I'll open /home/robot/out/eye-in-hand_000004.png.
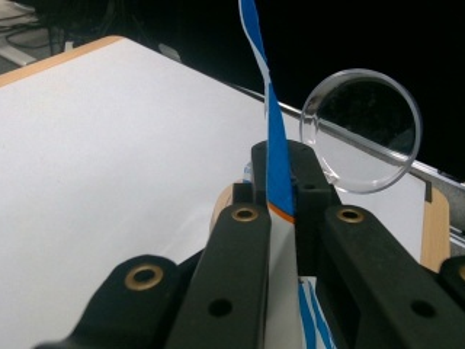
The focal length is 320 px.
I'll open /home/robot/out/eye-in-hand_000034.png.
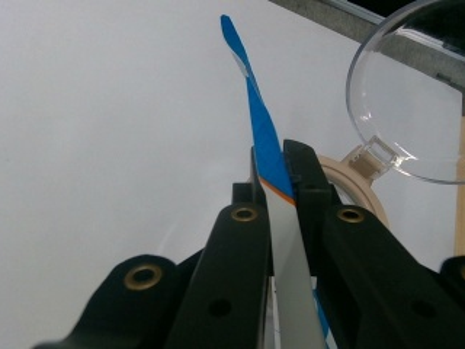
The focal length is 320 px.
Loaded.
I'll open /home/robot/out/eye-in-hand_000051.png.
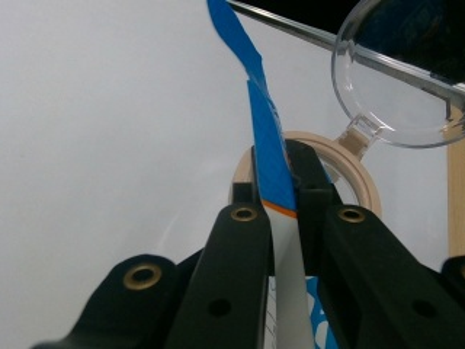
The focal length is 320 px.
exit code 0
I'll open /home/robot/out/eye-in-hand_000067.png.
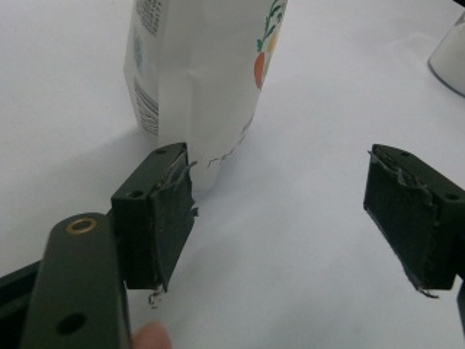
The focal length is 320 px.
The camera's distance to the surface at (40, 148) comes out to 0.14 m.
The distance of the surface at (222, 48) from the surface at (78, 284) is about 0.08 m.
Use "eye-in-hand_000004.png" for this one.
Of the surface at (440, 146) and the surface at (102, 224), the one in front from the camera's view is the surface at (102, 224).
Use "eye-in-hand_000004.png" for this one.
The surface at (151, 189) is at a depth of 0.32 m.
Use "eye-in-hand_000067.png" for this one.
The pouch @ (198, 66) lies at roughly 0.10 m from the camera.
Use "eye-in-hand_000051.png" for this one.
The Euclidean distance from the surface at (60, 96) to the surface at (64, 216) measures 0.11 m.
